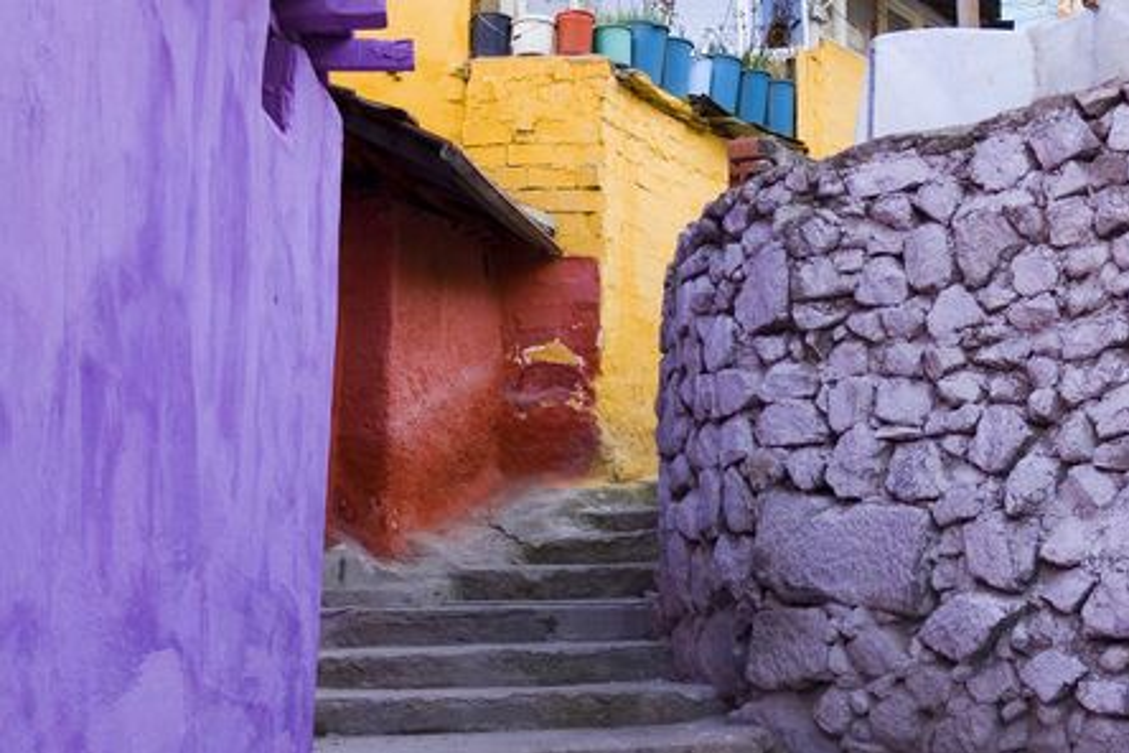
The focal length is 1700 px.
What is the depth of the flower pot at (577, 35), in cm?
816.4
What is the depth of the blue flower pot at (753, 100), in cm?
913.3
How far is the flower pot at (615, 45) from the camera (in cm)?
827.3
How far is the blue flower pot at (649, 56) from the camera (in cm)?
843.0
